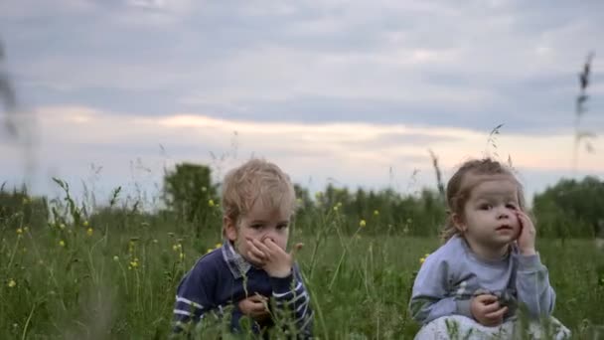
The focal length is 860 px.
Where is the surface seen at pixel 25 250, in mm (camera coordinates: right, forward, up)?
(-1889, 5863, -546)

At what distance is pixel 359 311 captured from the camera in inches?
164

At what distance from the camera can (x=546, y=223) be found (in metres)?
8.50

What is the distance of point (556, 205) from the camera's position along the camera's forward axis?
2.91 meters

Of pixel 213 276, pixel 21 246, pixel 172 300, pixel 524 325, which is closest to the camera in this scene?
pixel 524 325

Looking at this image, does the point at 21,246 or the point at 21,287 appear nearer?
the point at 21,287

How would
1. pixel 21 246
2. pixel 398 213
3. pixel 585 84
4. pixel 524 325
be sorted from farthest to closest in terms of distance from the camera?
pixel 398 213 → pixel 21 246 → pixel 585 84 → pixel 524 325

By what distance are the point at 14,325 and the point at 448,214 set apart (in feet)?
7.22

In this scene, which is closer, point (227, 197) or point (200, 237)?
point (227, 197)

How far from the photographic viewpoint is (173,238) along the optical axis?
249 inches

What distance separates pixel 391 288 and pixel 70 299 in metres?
1.92

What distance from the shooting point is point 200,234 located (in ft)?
21.7

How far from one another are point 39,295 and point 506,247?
254 centimetres

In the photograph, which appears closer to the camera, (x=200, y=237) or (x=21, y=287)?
(x=21, y=287)

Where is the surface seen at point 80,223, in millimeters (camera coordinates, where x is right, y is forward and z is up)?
(-1126, 4375, -271)

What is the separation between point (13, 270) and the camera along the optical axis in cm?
547

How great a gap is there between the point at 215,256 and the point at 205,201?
641cm

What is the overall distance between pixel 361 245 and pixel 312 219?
0.97m

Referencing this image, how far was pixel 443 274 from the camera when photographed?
4.02 metres

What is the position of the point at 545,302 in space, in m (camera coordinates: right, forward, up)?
(1.10, 3.87, -0.60)

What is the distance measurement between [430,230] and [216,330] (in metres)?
5.77

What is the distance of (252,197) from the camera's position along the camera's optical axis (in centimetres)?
368

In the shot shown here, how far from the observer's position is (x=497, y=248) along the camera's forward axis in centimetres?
398
